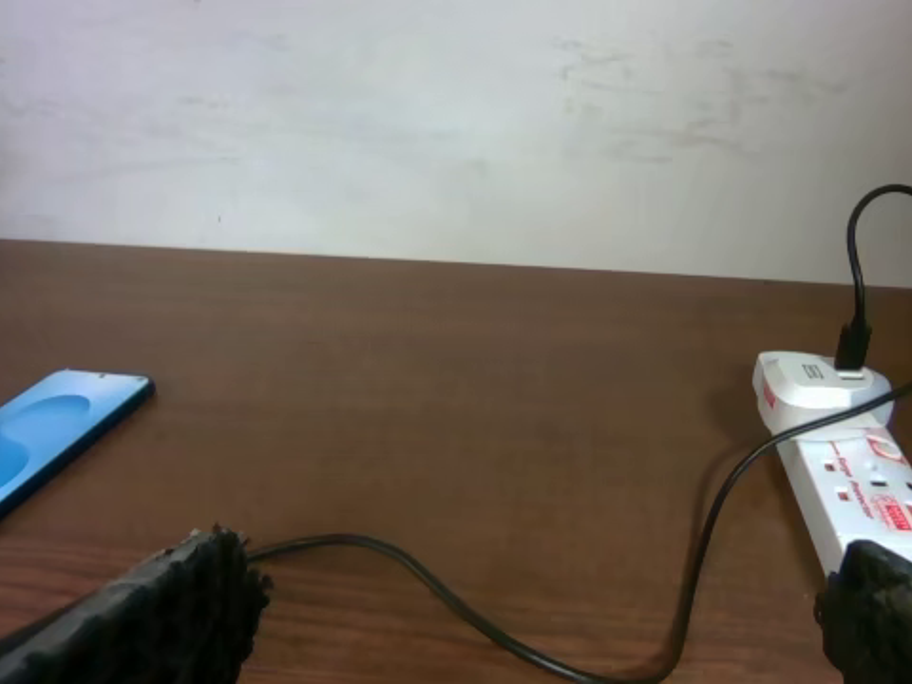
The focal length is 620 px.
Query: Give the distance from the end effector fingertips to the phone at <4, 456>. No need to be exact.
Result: 40 cm
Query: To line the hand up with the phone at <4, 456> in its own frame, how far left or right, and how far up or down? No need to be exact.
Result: 31 cm left and 13 cm down
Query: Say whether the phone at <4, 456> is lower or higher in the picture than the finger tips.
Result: higher
